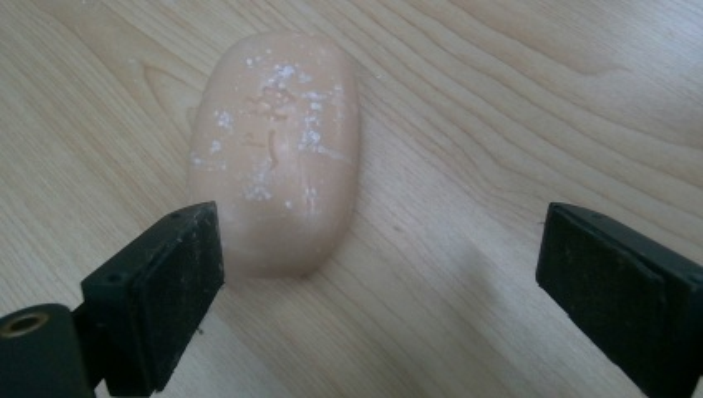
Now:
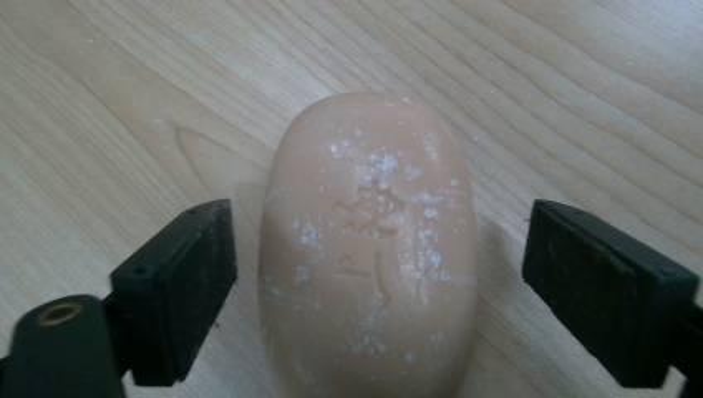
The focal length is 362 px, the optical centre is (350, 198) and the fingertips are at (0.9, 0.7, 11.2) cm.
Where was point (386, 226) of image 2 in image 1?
[280, 113]
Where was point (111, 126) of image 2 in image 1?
[94, 64]
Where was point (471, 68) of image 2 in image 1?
[380, 26]
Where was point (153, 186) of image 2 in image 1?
[122, 109]
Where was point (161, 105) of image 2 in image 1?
[135, 49]
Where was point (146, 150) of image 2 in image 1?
[120, 82]
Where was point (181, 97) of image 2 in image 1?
[151, 43]
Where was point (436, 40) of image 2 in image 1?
[355, 5]
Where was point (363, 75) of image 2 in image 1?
[294, 29]
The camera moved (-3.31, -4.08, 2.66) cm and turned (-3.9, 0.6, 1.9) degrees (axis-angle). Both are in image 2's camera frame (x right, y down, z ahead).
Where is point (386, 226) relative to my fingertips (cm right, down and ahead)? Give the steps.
In image 1: (280, 113)
Lens distortion: small
Corrected for the turn = (280, 113) rotated by (3.9, -0.6, -1.9) degrees = (271, 89)
Shift in y = 89 - 226 = -137 px
Pixels from centre = 89 - 198 = -109 px
Depth = (focal length * move down - pixels from centre * move ahead) / shift = (362 * (-4.08) - (-109) * 2.66) / (-137) = (-1476.96 - (-289.94)) / (-137) = -1187.02 / (-137) = 8.7 cm
Right of the camera = (x - centre x) * depth / focal length = (386 - 350) * 8.7 / 362 = 0.9 cm
Down from the camera = (y - centre y) * depth / focal length = (226 - 198) * 8.7 / 362 = 0.7 cm
From the fingertips = (right, down, depth) - fingertips = (0.9, 0.7, 8.7) - (0.9, 0.7, 11.2) = (0.0, 0.0, -2.5) cm
Between the fingers? yes
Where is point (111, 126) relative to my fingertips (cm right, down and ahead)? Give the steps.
In image 1: (94, 64)
Lens distortion: small
Corrected for the turn = (94, 64) rotated by (3.9, -0.6, -1.9) degrees = (76, 43)
Shift in y = 43 - 126 = -83 px
Pixels from centre = 43 - 198 = -155 px
Depth = (focal length * move down - pixels from centre * move ahead) / shift = (362 * (-4.08) - (-155) * 2.66) / (-83) = (-1476.96 - (-412.3)) / (-83) = -1064.66 / (-83) = 12.8 cm
Right of the camera = (x - centre x) * depth / focal length = (111 - 350) * 12.8 / 362 = -8.5 cm
Down from the camera = (y - centre y) * depth / focal length = (126 - 198) * 12.8 / 362 = -2.5 cm
From the fingertips = (right, down, depth) - fingertips = (-8.5, -2.5, 12.8) - (0.9, 0.7, 11.2) = (-9.4, -3.2, 1.6) cm
Between the fingers? no
